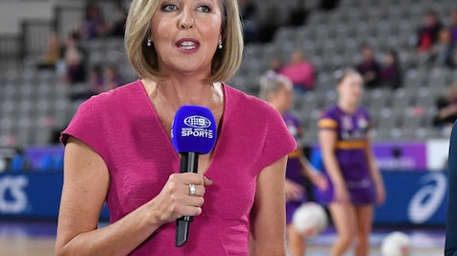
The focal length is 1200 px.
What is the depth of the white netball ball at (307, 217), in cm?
992.2
